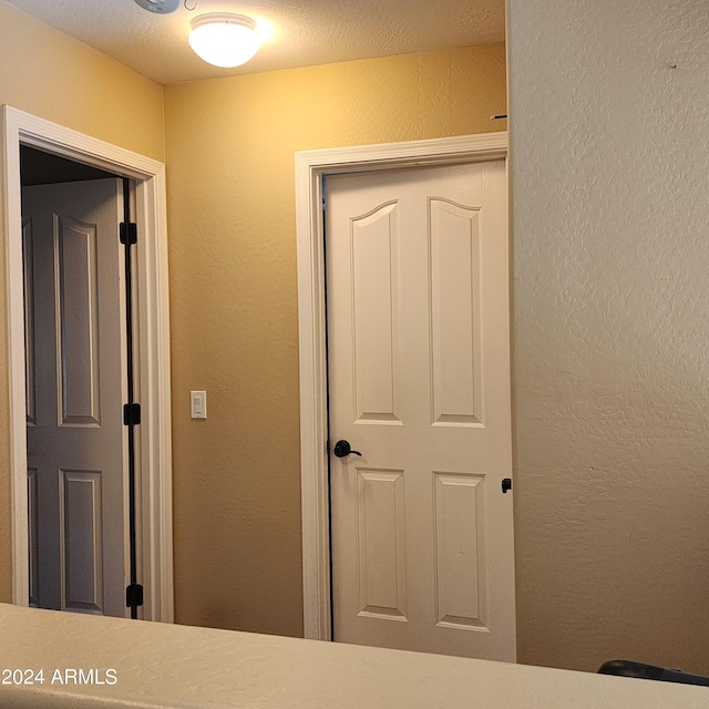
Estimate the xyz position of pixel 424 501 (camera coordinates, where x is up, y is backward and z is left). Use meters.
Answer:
(-0.57, -2.93, -0.27)

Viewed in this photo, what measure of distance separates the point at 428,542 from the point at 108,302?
1.64 m

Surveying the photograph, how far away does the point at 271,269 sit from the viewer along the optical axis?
9.91ft

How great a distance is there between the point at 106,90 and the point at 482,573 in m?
2.32

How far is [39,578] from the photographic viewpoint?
3.32 meters

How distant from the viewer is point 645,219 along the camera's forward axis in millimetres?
1746

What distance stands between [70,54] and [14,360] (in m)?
1.11

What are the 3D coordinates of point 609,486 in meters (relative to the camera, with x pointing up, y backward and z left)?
(-0.32, -1.79, -0.61)

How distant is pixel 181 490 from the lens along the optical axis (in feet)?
10.4

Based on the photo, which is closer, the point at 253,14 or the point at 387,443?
the point at 253,14

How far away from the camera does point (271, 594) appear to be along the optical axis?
3.05m

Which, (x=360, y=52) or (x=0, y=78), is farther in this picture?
(x=360, y=52)

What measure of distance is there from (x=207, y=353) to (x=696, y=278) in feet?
6.50

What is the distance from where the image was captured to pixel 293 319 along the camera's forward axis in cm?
299

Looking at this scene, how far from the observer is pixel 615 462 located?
1.78 metres

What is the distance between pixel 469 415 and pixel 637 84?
144cm

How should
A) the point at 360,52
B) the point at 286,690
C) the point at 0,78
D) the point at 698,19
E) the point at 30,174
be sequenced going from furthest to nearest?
the point at 30,174 → the point at 360,52 → the point at 0,78 → the point at 698,19 → the point at 286,690

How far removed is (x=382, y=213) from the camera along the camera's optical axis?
2.97 m

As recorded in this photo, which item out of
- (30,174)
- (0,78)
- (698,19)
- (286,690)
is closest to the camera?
(286,690)

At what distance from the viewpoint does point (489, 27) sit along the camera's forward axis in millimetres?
2586

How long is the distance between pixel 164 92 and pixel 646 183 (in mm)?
2162

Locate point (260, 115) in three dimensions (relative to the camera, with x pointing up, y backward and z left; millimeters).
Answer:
(960, -3021, 376)

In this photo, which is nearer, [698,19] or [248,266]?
[698,19]
